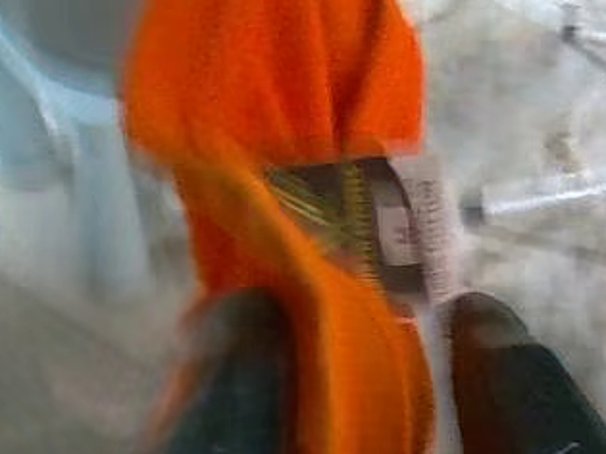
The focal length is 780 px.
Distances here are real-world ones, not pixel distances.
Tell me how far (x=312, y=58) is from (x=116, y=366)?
0.820 metres

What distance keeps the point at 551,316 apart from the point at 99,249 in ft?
1.833

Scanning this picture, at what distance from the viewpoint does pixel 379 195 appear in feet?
0.352

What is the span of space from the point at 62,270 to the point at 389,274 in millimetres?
907

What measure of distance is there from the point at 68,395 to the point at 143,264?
170 mm

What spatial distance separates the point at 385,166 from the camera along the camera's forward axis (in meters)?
0.108

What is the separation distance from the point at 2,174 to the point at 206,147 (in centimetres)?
98.1

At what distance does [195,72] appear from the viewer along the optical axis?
0.368 feet

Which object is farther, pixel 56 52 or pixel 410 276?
pixel 56 52

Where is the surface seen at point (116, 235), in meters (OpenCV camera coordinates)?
(-0.203, 0.011, 0.871)

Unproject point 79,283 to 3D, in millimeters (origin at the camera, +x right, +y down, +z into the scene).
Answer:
(-266, 69, 947)

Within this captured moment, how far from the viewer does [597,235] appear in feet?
3.539

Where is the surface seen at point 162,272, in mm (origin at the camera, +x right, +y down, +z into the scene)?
(-171, 57, 970)

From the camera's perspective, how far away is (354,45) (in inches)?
5.15

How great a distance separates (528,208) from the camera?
3.385 feet

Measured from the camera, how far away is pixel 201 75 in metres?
0.112

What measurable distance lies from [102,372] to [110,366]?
0.011 metres

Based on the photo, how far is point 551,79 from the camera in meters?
1.264

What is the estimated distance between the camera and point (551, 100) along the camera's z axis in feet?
4.050
